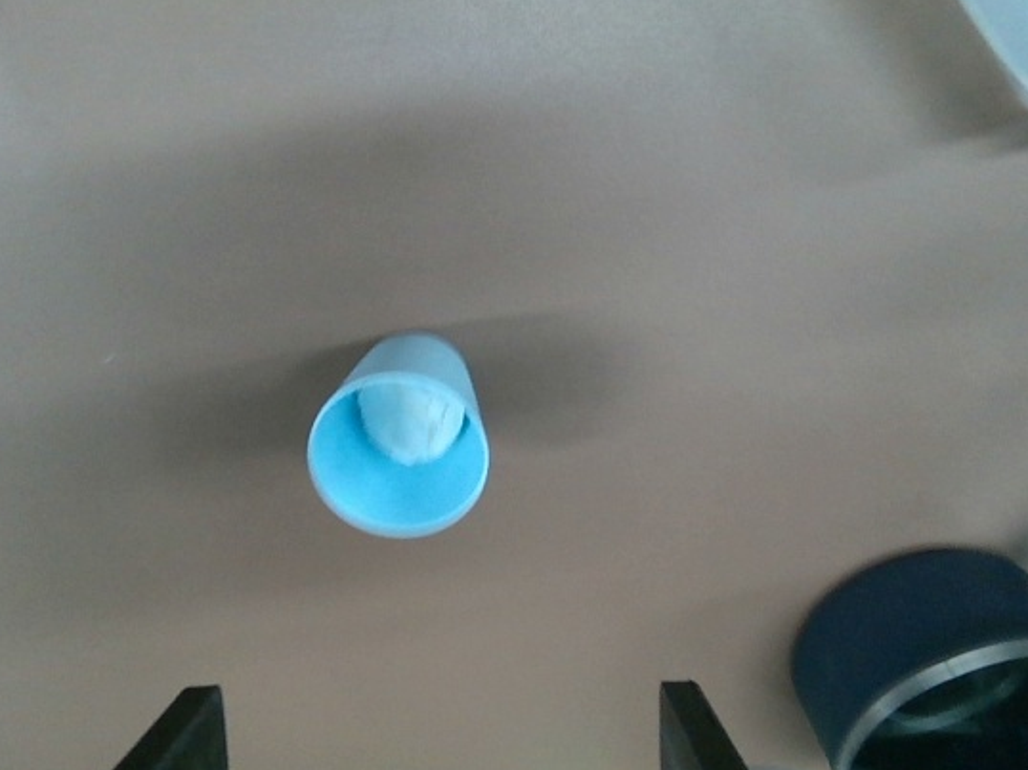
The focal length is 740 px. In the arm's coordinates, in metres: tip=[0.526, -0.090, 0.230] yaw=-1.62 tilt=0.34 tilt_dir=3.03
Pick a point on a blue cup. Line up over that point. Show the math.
Blue cup: at (398, 449)
Where the gripper would land: (476, 336)
Gap right in the image ≈ -0.040 m
Gap up in the image ≈ -0.053 m
Image right, in the arm's axes = (cos(yaw), sin(yaw)) = (cos(-1.62), sin(-1.62)) = (-0.049, -0.999)
Image up, in the arm's axes = (-sin(yaw), cos(yaw)) = (0.999, -0.049)
Move = gap right × image right + gap up × image up = -0.040 × (-0.049, -0.999) + (-0.053) × (0.999, -0.049) = (-0.051, 0.043) m
Target = tip + move = (0.526, -0.090) + (-0.051, 0.043) = (0.475, -0.047) m
Length of the move = √((-0.051)² + 0.043²) = 0.067 m
Already lined up (within 0.02 m)? 0.067 ≥ 0.02, so no
